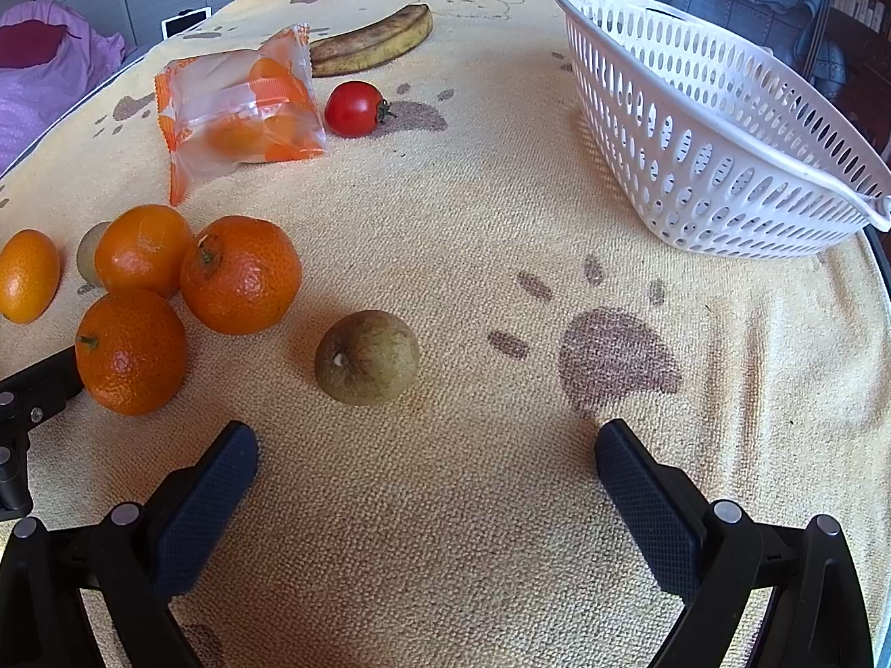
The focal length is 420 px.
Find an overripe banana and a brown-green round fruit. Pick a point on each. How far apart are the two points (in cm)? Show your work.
Overripe banana: pixel (374, 42), depth ≈ 22.4 cm
Brown-green round fruit: pixel (367, 357), depth ≈ 10.4 cm
Offset in the image plane ≈ 18.1 cm
Depth offset = 22.4 − 10.4 = 12.0 cm
Distance = √(offset in the image plane² + depth offset²) = √(18.1² + 12.0²) = 21.7 cm
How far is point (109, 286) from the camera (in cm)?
11.7
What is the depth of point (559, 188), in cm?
17.2
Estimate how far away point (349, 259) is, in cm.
15.0
